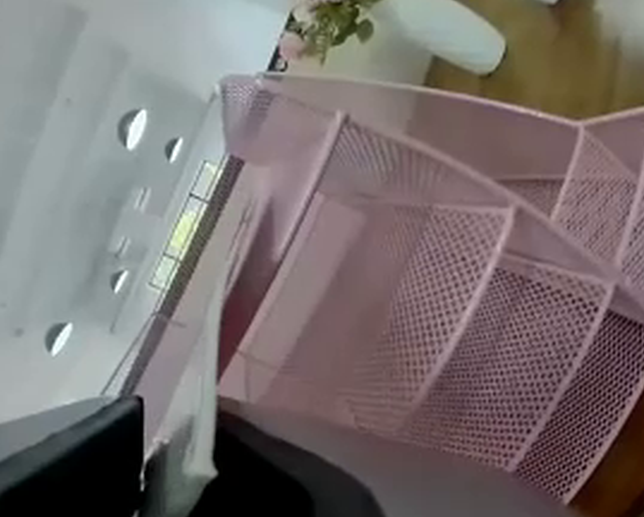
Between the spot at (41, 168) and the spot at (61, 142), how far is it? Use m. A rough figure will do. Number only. 0.5
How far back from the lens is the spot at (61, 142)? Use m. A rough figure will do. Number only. 3.7
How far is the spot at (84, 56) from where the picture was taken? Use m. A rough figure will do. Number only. 3.4
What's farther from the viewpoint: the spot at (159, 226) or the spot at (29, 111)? spot at (159, 226)
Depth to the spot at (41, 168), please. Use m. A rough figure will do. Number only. 3.6
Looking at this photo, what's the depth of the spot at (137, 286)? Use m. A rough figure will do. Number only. 6.7
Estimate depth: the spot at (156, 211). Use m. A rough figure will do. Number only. 6.3
